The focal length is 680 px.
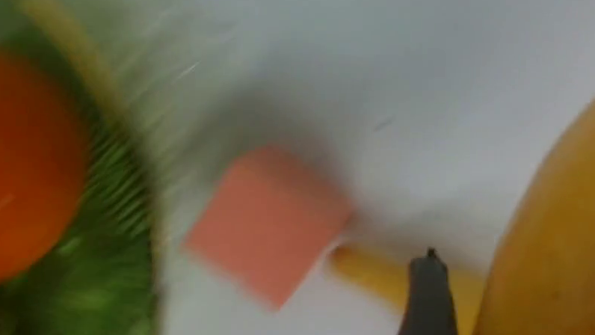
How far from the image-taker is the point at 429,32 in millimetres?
206

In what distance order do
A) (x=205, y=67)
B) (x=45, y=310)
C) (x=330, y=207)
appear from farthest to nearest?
(x=45, y=310)
(x=205, y=67)
(x=330, y=207)

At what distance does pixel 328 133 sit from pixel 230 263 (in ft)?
0.178

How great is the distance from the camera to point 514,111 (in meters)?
0.204

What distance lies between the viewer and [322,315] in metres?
0.235

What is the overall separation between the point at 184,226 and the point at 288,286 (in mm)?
63

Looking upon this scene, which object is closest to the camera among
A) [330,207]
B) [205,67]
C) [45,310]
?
[330,207]

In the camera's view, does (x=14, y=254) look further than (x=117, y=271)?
No

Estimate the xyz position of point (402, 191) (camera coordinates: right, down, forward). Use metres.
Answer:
(0.034, 0.008, 0.219)

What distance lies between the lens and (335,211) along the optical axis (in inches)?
7.94

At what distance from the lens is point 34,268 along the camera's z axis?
0.251 metres

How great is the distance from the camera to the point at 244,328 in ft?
0.801

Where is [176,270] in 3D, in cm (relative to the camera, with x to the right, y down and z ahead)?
(-4.3, 3.7, 24.8)

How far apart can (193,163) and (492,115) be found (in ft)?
0.335

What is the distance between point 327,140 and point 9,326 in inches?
5.43

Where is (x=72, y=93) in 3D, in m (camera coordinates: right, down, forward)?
(-0.074, -0.025, 0.229)

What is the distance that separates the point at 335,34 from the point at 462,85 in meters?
0.043

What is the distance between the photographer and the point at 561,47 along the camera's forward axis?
196 millimetres

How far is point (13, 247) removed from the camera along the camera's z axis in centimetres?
20.8

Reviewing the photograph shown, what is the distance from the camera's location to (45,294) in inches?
10.01

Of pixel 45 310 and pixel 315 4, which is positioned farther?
pixel 45 310
